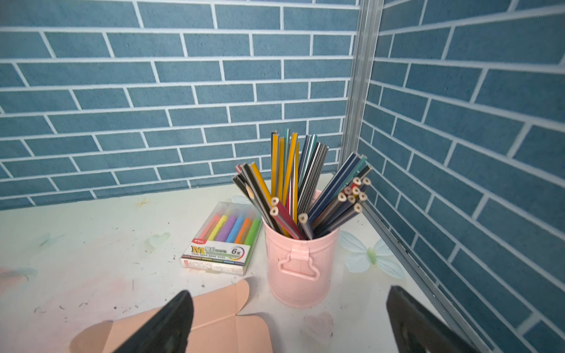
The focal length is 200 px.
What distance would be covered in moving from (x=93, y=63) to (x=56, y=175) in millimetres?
262

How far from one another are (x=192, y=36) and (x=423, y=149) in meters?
0.46

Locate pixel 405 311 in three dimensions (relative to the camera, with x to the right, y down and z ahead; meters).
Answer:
(0.046, 0.047, 0.078)

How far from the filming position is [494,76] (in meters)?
0.22

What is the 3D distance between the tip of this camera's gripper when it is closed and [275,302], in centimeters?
19.6

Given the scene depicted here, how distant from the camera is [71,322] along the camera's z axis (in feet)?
0.81

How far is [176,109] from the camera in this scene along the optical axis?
16.97 inches

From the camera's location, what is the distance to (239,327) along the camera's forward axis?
23.9 centimetres

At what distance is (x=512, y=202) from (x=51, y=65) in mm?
716

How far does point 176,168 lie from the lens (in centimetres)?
49.4

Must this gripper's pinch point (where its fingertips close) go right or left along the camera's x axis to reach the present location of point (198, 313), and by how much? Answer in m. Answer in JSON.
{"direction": "left", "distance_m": 0.112}

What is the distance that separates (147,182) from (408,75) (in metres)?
0.60

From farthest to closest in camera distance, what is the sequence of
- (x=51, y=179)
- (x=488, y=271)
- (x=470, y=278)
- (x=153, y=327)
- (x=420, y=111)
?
(x=51, y=179), (x=420, y=111), (x=470, y=278), (x=488, y=271), (x=153, y=327)

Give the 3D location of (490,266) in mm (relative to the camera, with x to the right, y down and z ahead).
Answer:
(254, 95, 248)

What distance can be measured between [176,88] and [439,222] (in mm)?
536

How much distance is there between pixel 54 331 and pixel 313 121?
0.54 m

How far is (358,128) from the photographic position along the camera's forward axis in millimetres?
509

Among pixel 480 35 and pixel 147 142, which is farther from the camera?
pixel 147 142

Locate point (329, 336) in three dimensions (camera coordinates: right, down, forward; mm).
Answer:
(49, 166, 234)

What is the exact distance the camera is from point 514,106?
0.20 metres

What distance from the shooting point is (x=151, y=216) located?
40.8 centimetres

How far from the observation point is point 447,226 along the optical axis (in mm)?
301

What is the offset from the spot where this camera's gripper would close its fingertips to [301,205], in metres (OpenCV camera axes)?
(0.019, -0.026, 0.158)

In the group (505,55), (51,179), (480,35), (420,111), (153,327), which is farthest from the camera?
(51,179)

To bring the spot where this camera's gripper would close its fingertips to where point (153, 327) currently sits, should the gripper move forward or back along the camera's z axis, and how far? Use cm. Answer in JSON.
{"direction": "back", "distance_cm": 2.4}

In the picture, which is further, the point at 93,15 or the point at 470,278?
the point at 93,15

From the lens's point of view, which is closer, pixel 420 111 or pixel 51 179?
pixel 420 111
